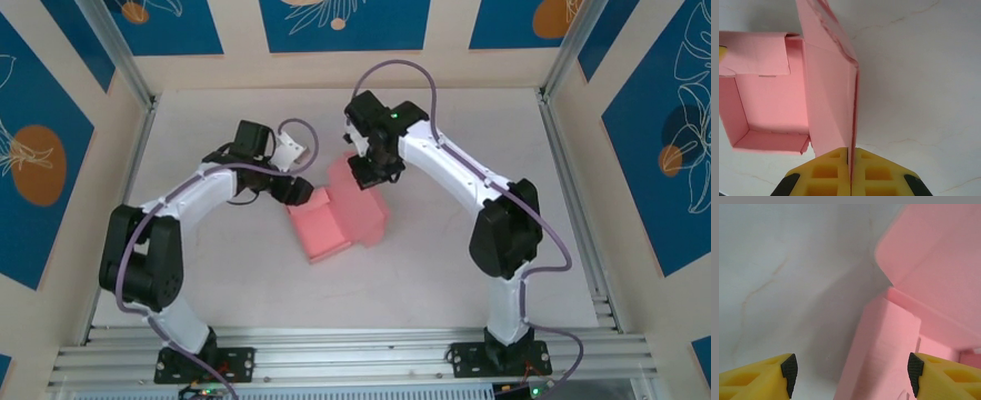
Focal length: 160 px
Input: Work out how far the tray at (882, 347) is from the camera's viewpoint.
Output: 123 mm
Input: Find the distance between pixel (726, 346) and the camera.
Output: 166 mm
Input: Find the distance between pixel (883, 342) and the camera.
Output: 124 mm
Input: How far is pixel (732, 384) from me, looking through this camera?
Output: 64 mm
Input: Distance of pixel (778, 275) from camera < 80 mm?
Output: nope
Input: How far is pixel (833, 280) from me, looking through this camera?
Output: 198 mm
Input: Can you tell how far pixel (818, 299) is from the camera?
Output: 191 mm
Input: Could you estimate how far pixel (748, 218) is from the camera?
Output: 195 mm
